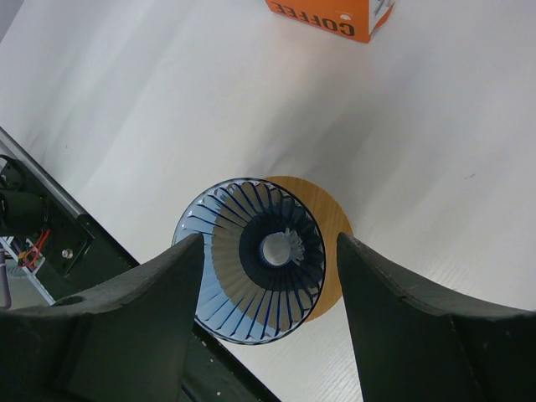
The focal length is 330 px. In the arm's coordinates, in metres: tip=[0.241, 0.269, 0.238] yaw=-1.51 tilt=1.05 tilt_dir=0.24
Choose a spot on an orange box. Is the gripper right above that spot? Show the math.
Orange box: pixel (350, 18)
Spot straight below the gripper: (331, 244)
Offset right in the picture ≈ 0.033 m
Offset up in the picture ≈ 0.219 m
Picture right, in the arm's axes = (cos(yaw), sin(yaw)) = (cos(-1.51), sin(-1.51)) = (0.061, -0.998)
Picture up, in the arm's axes = (-sin(yaw), cos(yaw)) = (0.998, 0.061)
Move = offset right × picture right + offset up × picture up = 0.033 × (0.061, -0.998) + 0.219 × (0.998, 0.061) = (0.221, -0.020) m
Target = tip + move = (0.241, 0.269) + (0.221, -0.020) = (0.462, 0.249) m
Distance to move = √(0.221² + (-0.020)²) = 0.222 m
Lined up (within 0.02 m)? 0.222 ≥ 0.02, so no
